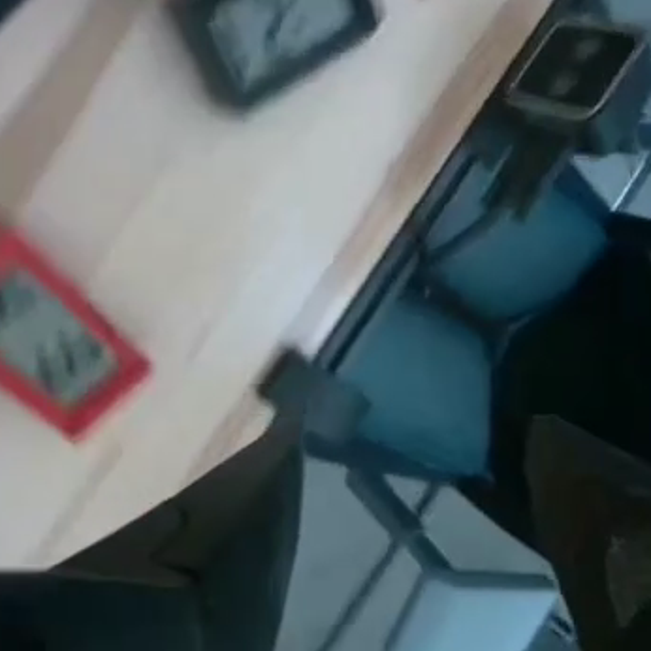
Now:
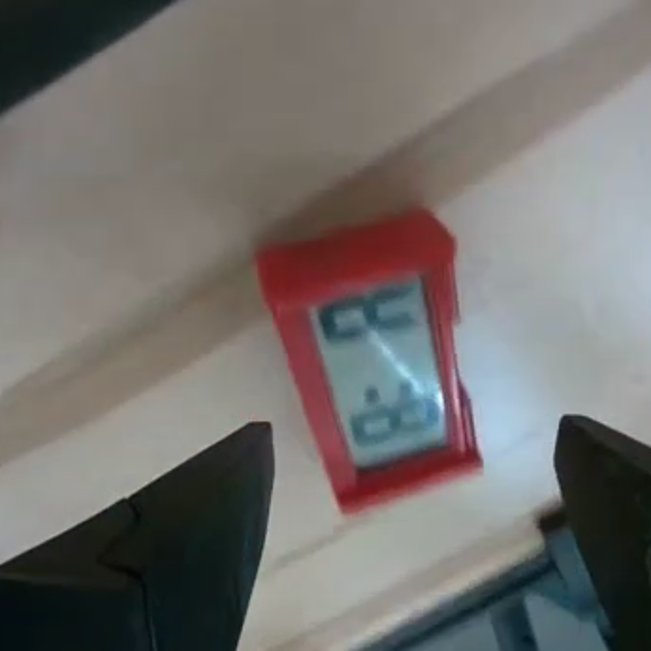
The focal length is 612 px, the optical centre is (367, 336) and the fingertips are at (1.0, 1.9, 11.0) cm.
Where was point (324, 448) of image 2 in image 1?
[27, 400]
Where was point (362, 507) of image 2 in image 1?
[81, 427]
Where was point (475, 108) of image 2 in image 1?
[1, 145]
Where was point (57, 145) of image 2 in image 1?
out of view
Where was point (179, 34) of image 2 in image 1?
out of view
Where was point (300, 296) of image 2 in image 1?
out of view
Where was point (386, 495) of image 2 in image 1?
[93, 412]
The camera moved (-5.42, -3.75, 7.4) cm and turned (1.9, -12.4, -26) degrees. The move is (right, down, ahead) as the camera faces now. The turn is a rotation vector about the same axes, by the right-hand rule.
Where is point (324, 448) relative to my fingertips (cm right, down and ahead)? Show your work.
Match in image 1: (27, 400)
Lens distortion: small
Corrected for the turn = (27, 400) rotated by (-1.9, 12.4, 26) degrees = (182, 299)
Disparity in y = 299 - 448 = -149 px
Pixels from centre = 299 - 336 = -37 px
Depth = (focal length · move down - pixels from centre · move ahead) / disparity = (612 · (-3.75) - (-37) · 7.4) / (-149) = (-2295 - (-273.8)) / (-149) = -2021.2 / (-149) = 13.6 cm
Right of the camera = (x - centre x) · depth / focal length = (324 - 367) · 13.6 / 612 = -1.0 cm
Down from the camera = (y - centre y) · depth / focal length = (448 - 336) · 13.6 / 612 = 2.5 cm
Offset = (right, down, depth) - fingertips = (-1.0, 2.5, 13.6) - (1.0, 1.9, 11.0) = (-2.0, 0.6, 2.6) cm
Would closing now pinch that exact spot? no
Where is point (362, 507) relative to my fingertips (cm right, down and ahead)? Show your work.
Match in image 1: (81, 427)
Lens distortion: small
Corrected for the turn = (81, 427) rotated by (-1.9, 12.4, 26) degrees = (211, 343)
Disparity in y = 343 - 507 = -164 px
Pixels from centre = 343 - 336 = 7 px
Depth = (focal length · move down - pixels from centre · move ahead) / disparity = (612 · (-3.75) - 7 · 7.4) / (-164) = (-2295 - 51.8) / (-164) = -2346.8 / (-164) = 14.3 cm
Right of the camera = (x - centre x) · depth / focal length = (362 - 367) · 14.3 / 612 = -0.1 cm
Down from the camera = (y - centre y) · depth / focal length = (507 - 336) · 14.3 / 612 = 4.0 cm
Offset = (right, down, depth) - fingertips = (-0.1, 4.0, 14.3) - (1.0, 1.9, 11.0) = (-1.1, 2.1, 3.3) cm
Would closing now pinch that exact spot? no
